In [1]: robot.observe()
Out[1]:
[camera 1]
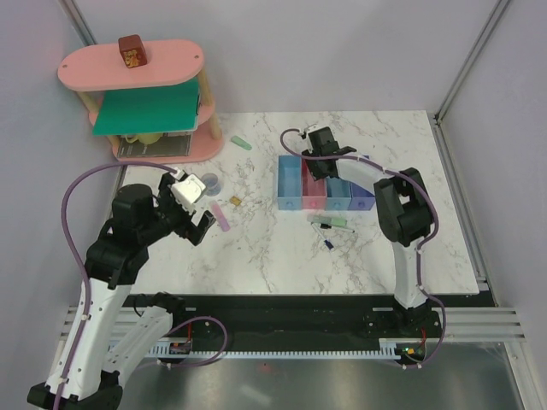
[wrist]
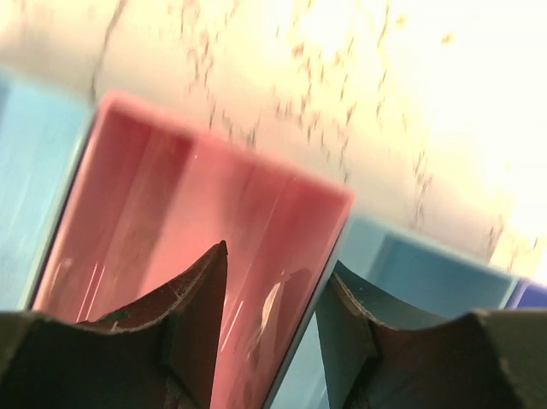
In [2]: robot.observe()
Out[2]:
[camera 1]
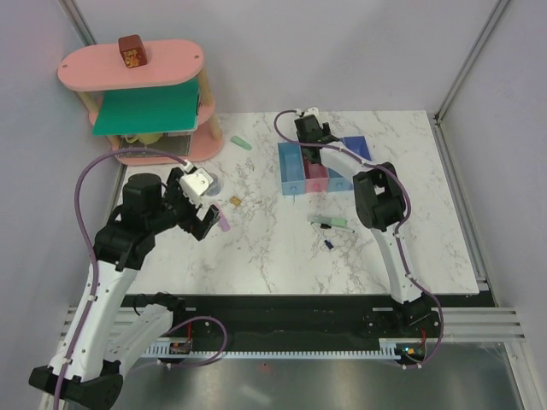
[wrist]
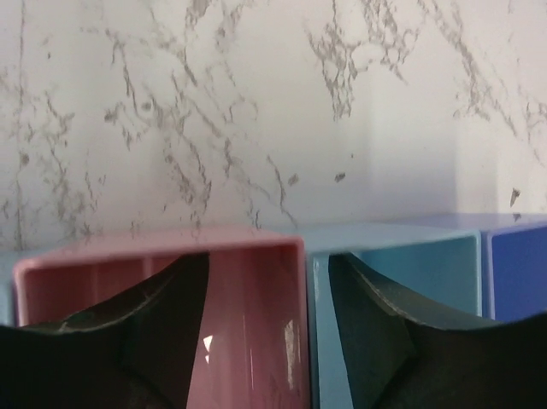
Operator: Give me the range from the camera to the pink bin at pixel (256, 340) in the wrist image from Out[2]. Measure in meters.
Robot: Its depth is about 0.165m.
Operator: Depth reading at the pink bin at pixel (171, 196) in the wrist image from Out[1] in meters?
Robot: Around 0.159m.
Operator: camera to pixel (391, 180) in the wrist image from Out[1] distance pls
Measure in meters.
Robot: Around 0.182m.
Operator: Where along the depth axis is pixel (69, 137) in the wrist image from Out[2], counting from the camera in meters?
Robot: Roughly 0.143m.
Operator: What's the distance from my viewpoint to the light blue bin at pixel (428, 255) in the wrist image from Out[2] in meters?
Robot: 0.148m from the camera.
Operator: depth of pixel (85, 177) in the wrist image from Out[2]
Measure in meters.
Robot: About 0.145m from the camera.
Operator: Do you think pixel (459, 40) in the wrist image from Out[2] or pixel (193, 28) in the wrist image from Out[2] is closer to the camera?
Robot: Pixel (193, 28) in the wrist image from Out[2].
